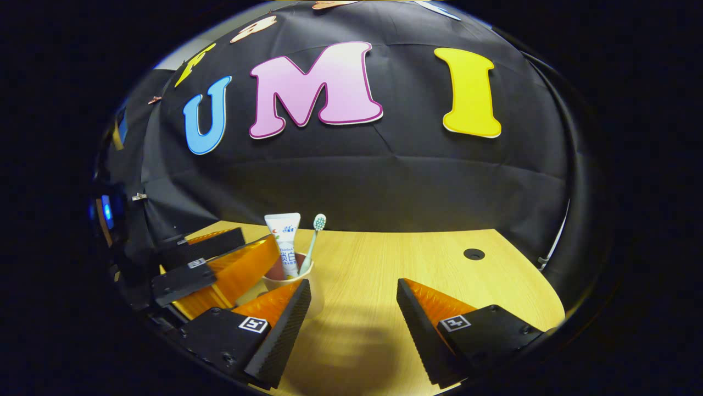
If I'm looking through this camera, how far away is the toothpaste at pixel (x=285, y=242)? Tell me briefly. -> About 21.6 cm.
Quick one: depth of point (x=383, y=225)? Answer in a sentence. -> I'd say 50.0 cm.
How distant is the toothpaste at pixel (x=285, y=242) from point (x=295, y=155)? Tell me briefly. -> Approximately 30.0 cm.
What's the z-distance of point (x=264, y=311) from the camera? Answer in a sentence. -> It's roughly 8.2 cm from the lens.
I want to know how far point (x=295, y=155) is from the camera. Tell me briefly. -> Roughly 43.1 cm from the viewpoint.
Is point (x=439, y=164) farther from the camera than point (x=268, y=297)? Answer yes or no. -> yes
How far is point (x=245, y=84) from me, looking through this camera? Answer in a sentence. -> I'd estimate 34.0 cm.
